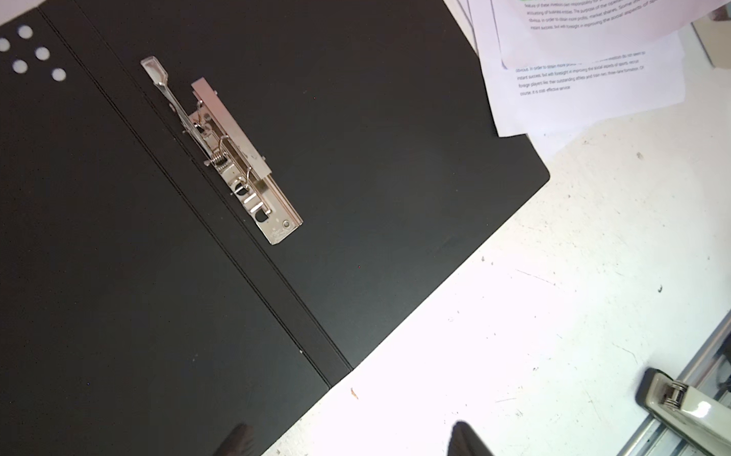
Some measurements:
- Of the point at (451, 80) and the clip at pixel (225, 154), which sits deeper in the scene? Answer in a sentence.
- The farther one is the point at (451, 80).
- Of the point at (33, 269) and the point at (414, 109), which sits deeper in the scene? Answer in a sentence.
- The farther one is the point at (414, 109).
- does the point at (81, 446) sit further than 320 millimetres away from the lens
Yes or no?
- No.
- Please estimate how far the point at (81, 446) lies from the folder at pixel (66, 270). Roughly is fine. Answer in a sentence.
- It's about 106 millimetres.
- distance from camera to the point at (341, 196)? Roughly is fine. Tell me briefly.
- Around 264 millimetres.
